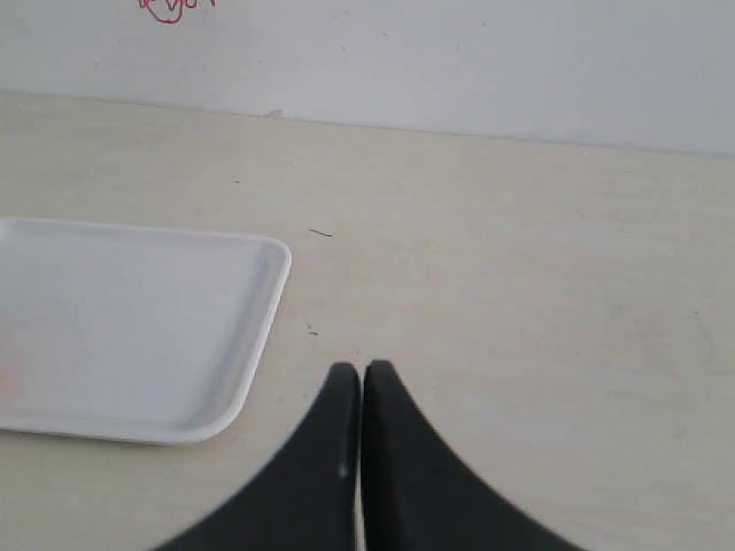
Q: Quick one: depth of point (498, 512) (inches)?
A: 2.7 inches.
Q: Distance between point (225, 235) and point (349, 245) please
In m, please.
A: That's roughly 0.102 meters.
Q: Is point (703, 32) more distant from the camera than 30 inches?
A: No.
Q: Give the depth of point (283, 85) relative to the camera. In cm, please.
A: It's 66.0 centimeters away.
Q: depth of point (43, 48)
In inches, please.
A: 27.2 inches from the camera.
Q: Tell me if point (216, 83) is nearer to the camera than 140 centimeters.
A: Yes.
